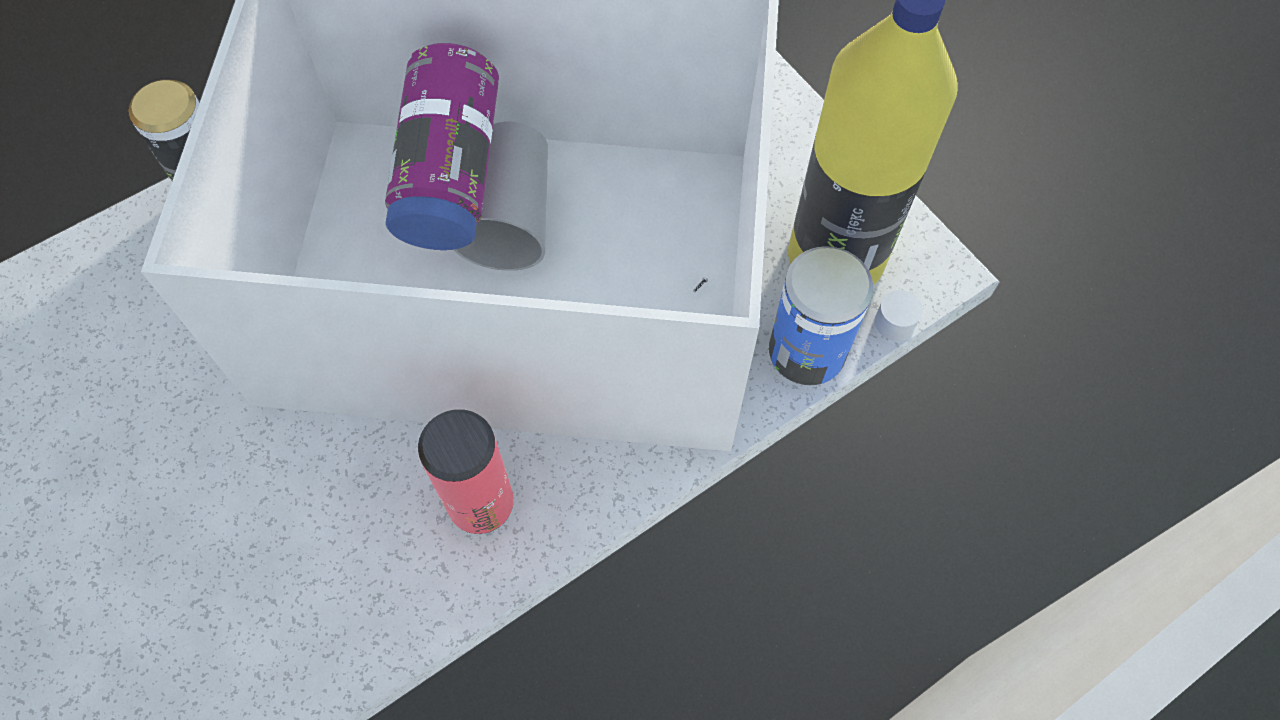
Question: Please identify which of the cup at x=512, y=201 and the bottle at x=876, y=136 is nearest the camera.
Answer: The bottle

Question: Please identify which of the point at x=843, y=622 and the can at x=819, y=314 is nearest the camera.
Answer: The can at x=819, y=314

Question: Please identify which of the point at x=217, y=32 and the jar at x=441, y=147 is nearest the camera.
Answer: The jar at x=441, y=147

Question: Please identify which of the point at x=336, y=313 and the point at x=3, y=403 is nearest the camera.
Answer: The point at x=336, y=313

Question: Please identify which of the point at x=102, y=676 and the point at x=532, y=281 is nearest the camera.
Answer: The point at x=102, y=676

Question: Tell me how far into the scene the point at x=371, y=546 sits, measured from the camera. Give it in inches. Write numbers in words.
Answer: Thirty-three inches

